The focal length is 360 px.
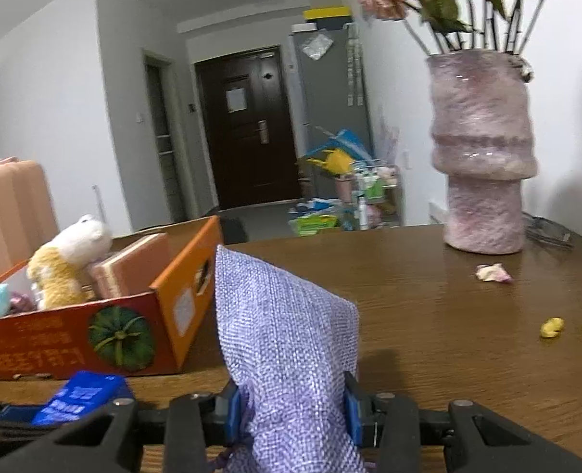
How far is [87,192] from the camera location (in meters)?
2.649

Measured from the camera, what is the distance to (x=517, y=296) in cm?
28.1

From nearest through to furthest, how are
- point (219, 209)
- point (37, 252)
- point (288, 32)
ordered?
point (37, 252) < point (288, 32) < point (219, 209)

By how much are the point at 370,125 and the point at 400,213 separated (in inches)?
44.52

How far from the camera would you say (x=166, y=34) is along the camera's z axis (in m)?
3.628

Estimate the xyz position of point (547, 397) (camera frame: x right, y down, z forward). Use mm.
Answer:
(159, 91, 161)

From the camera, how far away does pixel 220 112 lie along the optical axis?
455.0 cm

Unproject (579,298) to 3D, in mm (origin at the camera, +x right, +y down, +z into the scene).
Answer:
(275, 46, 255)

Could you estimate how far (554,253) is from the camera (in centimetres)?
35.9

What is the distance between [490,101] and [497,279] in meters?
0.189

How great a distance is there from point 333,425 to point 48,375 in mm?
286

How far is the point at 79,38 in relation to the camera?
2251 mm

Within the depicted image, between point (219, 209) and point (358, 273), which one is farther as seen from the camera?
point (219, 209)

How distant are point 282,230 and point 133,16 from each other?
2736 millimetres

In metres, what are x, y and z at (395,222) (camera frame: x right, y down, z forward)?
(0.594, -0.093, 1.991)

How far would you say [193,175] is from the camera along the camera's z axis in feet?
13.633

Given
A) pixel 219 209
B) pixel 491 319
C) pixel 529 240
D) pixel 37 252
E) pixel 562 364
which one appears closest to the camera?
pixel 562 364

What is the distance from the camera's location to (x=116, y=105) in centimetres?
260.7

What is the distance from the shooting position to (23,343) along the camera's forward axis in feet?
0.784

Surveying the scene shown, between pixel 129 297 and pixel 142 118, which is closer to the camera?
pixel 129 297

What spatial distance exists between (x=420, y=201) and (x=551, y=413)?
4.801 ft

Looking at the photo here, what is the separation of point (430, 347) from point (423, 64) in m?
1.230

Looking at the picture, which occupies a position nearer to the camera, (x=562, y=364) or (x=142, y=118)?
(x=562, y=364)
